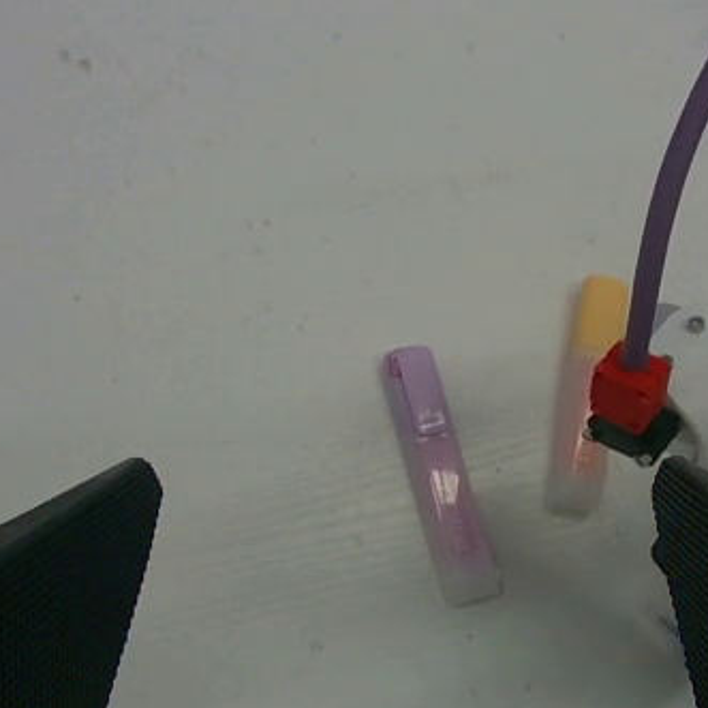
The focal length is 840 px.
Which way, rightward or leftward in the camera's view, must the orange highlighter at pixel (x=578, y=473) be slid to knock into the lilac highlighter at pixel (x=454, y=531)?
Leftward.
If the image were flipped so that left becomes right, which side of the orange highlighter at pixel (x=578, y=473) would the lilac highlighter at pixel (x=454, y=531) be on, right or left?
Right.
